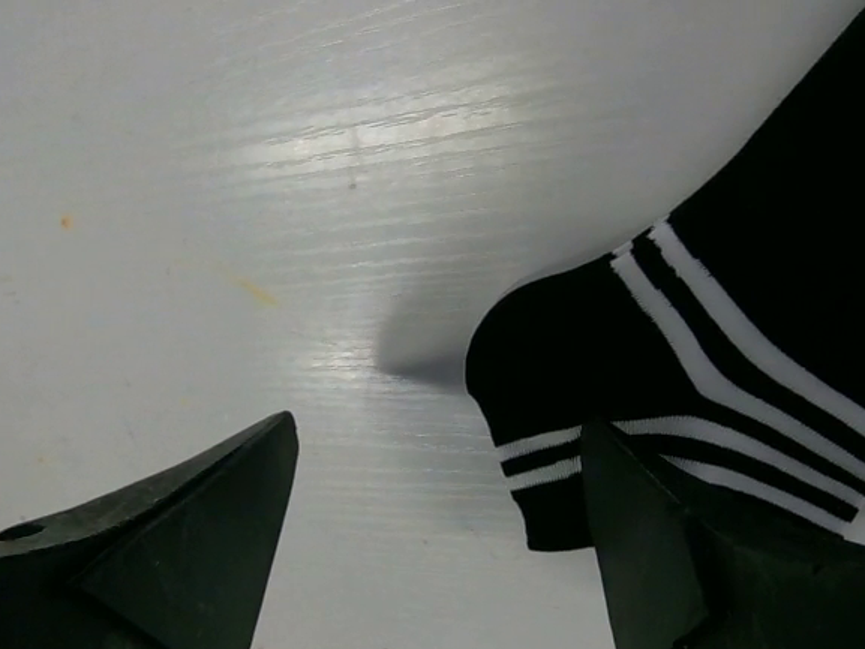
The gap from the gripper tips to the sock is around 74 millimetres.
